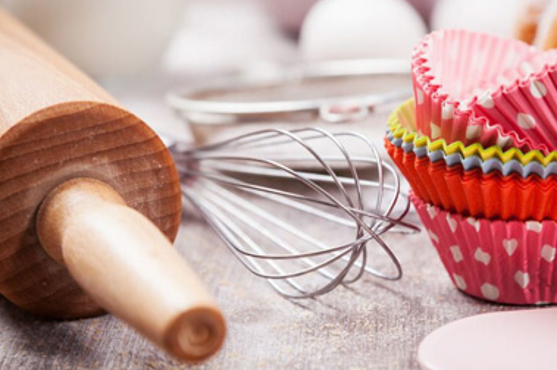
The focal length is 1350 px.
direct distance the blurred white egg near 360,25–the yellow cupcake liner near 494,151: 9.2 in
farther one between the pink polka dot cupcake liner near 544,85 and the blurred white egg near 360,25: the blurred white egg
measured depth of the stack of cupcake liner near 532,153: 12.6 in
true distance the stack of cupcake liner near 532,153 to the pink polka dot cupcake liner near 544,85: 0.6 in
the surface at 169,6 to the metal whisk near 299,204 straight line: 7.6 in
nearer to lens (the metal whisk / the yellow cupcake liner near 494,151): the yellow cupcake liner
